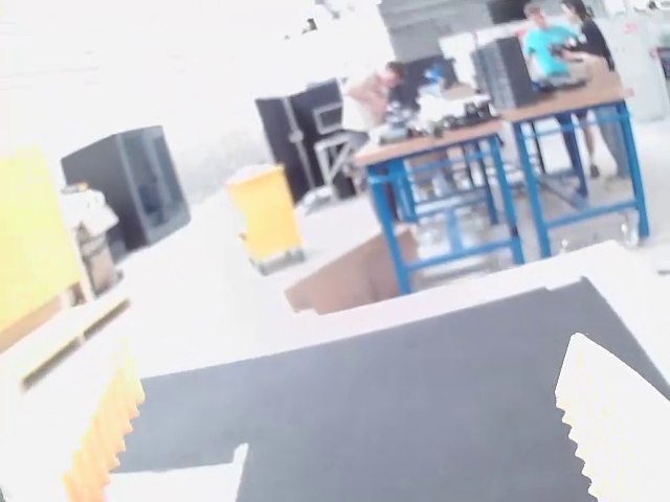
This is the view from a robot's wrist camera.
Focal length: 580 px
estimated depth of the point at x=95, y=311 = 4.55 metres.
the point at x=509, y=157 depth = 5.29 metres.
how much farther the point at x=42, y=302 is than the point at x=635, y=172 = 1.27 metres.
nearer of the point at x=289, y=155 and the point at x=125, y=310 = The point at x=125, y=310.
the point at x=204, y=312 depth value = 4.03 metres.
